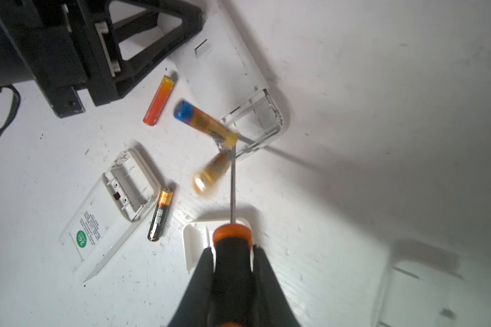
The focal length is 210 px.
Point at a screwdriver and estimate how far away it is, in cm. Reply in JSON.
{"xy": [233, 286], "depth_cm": 7.0}
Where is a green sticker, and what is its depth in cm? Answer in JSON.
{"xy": [82, 240], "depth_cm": 19.3}
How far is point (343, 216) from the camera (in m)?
0.129
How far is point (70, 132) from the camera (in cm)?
23.3
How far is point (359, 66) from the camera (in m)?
0.128
